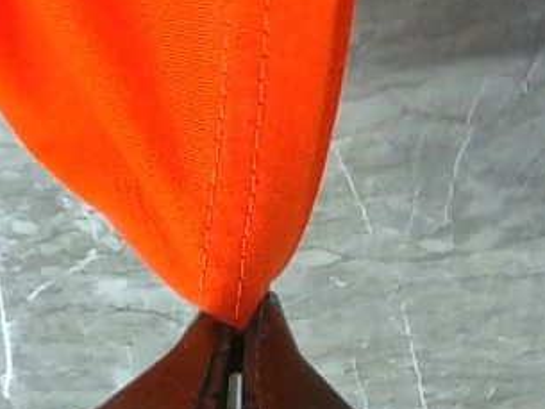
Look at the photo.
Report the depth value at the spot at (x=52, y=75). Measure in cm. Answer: roughly 18.9 cm
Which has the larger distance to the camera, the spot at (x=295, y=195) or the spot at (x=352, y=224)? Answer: the spot at (x=352, y=224)
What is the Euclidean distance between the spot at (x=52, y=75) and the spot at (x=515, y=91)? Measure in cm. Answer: roughly 12.3 cm
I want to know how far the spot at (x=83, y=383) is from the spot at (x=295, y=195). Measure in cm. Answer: roughly 18.9 cm
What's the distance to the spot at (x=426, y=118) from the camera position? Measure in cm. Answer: roughly 19.3 cm
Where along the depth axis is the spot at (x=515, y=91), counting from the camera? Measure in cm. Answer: roughly 18.3 cm
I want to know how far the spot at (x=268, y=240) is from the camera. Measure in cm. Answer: roughly 14.9 cm
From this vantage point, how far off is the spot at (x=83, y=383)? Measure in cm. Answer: roughly 30.3 cm
